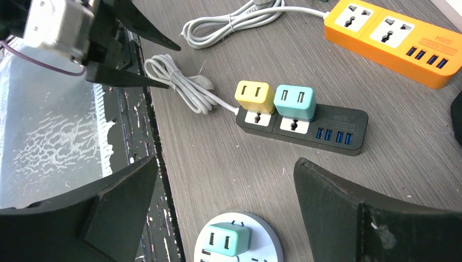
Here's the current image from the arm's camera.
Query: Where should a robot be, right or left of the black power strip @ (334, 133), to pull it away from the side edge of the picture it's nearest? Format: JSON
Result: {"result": "left"}
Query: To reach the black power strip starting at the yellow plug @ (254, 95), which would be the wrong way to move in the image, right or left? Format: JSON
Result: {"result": "left"}
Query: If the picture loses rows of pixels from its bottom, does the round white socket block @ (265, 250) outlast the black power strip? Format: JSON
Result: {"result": "no"}
